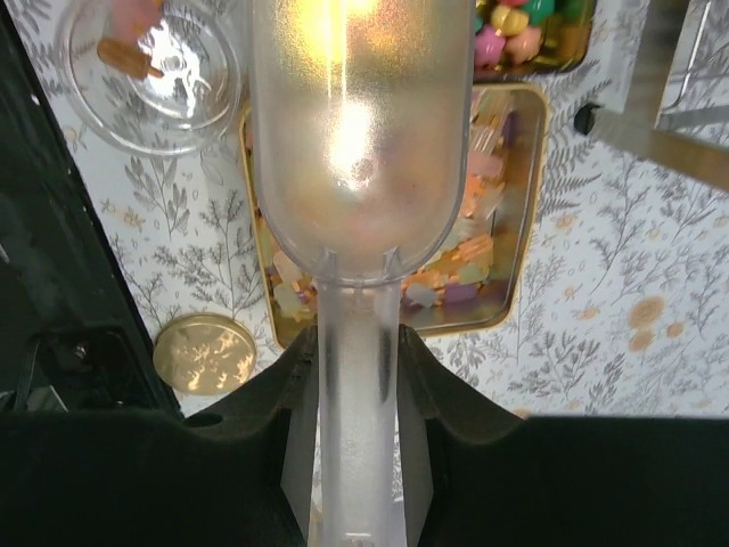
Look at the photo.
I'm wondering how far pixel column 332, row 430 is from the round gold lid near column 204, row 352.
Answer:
273 millimetres.
